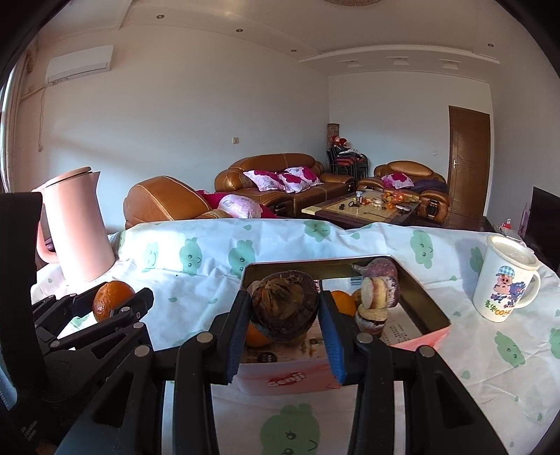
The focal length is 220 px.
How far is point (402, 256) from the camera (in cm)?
28.5
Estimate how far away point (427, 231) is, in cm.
30.0
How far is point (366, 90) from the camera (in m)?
3.395
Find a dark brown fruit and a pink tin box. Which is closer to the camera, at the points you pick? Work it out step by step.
Dark brown fruit: at (284, 300), depth ≈ 10.8 cm
Pink tin box: at (277, 368), depth ≈ 13.2 cm
Comparison: 10.8 < 13.2
Answer: dark brown fruit
